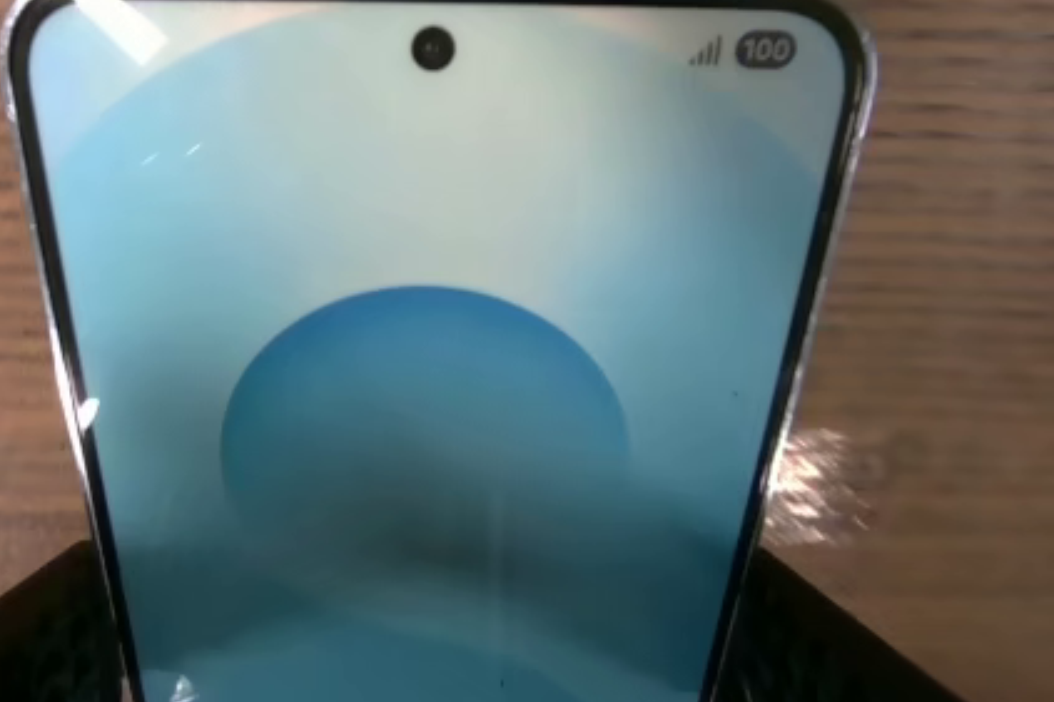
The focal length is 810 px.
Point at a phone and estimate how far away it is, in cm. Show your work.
Pixel: (437, 202)
Edges: (56, 358), (801, 358)
Span in the image = 801 − 56 = 745 px
Actual span ≈ 7.3 cm
Distance from the camera = focal length × actual span / span in the image = 810 × 7.3 / 745 = 7.9 cm
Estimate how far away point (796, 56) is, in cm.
6.8
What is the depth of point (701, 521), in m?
0.086
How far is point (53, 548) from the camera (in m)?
0.101
